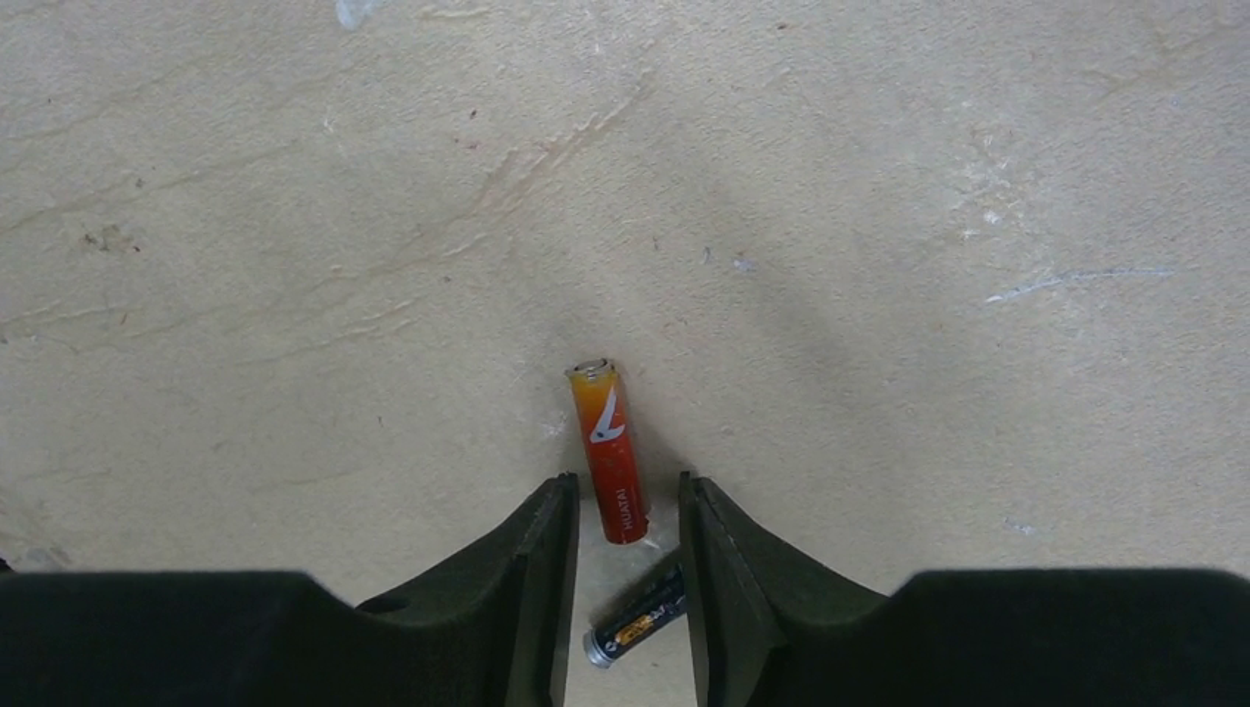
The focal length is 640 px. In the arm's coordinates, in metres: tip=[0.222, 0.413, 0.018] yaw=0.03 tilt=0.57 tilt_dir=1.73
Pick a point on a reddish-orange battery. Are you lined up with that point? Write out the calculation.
Reddish-orange battery: at (609, 449)
Going straight down, the gripper lands at: (628, 475)
Offset right in the picture ≈ -0.004 m
Offset up in the picture ≈ 0.008 m
Picture right, in the arm's axes = (cos(yaw), sin(yaw)) = (cos(0.03), sin(0.03)) = (1.000, 0.030)
Picture up, in the arm's axes = (-sin(yaw), cos(yaw)) = (-0.030, 1.000)
Move = offset right × picture right + offset up × picture up = -0.004 × (1.000, 0.030) + 0.008 × (-0.030, 1.000) = (-0.004, 0.008) m
New position = tip + move = (0.222, 0.413) + (-0.004, 0.008) = (0.218, 0.421) m
Distance to move = √((-0.004)² + 0.008²) = 0.009 m
Lined up (within 0.02 m)? 0.009 < 0.02, so yes
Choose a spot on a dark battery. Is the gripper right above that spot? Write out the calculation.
Dark battery: at (637, 619)
Going straight down, the gripper lands at: (628, 475)
Offset right in the picture ≈ 0.002 m
Offset up in the picture ≈ -0.036 m
Picture right, in the arm's axes = (cos(yaw), sin(yaw)) = (cos(0.03), sin(0.03)) = (1.000, 0.030)
Picture up, in the arm's axes = (-sin(yaw), cos(yaw)) = (-0.030, 1.000)
Move = offset right × picture right + offset up × picture up = 0.002 × (1.000, 0.030) + (-0.036) × (-0.030, 1.000) = (0.003, -0.036) m
New position = tip + move = (0.222, 0.413) + (0.003, -0.036) = (0.225, 0.377) m
Distance to move = √(0.003² + (-0.036)²) = 0.036 m
Lined up (within 0.02 m)? 0.036 ≥ 0.02, so no
